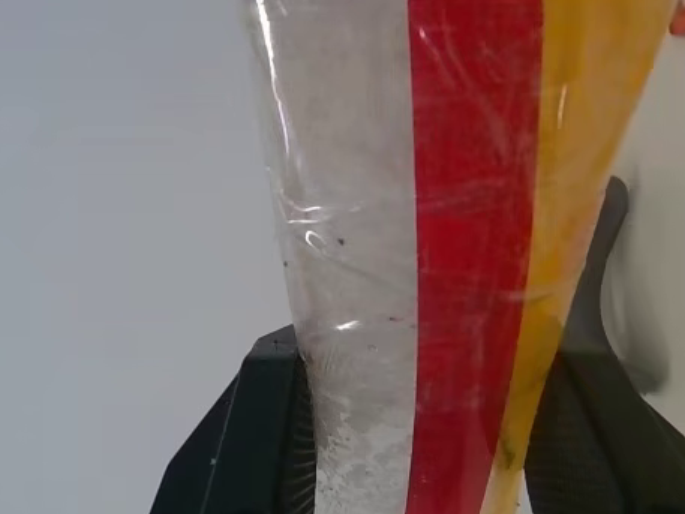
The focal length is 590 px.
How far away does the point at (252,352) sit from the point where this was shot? 83 millimeters.
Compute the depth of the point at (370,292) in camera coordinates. 71 millimeters.
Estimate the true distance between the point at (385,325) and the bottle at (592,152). 31 millimeters.
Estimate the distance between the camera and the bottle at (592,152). 64 millimeters.
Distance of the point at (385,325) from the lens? 72 millimeters.
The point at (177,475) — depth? 65 millimeters.
